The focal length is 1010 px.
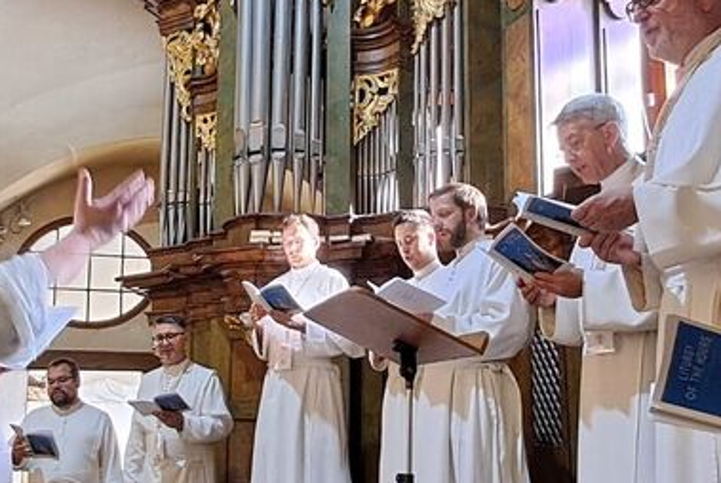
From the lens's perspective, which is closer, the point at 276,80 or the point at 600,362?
the point at 600,362

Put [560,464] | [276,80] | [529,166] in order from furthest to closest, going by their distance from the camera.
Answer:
[276,80] > [529,166] > [560,464]

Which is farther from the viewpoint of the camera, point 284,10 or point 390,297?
point 284,10

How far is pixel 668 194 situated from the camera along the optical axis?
1950mm

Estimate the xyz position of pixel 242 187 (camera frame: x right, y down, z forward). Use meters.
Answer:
(-0.74, -0.35, 6.66)

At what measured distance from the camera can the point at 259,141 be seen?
263 inches

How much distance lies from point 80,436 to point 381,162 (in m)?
2.58

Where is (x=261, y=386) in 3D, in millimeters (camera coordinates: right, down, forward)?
(-612, 926, 6561)

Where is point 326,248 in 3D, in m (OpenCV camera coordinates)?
(-0.19, 0.04, 6.25)

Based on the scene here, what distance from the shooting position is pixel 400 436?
4.55 m

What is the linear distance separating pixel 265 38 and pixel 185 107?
1369mm

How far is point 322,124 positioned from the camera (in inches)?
268

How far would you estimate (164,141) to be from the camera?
8510mm

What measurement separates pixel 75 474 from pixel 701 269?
529 cm

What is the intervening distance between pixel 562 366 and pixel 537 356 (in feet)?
0.66

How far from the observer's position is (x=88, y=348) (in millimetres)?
13484

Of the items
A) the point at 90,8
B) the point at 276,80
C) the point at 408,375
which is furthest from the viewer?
the point at 90,8

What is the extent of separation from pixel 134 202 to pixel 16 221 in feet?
36.5

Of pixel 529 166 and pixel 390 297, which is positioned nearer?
pixel 390 297

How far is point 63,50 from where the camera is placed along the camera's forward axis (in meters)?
11.9

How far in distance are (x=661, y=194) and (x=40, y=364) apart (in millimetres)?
12122

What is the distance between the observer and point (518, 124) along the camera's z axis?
586cm

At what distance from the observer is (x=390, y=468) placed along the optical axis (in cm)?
459
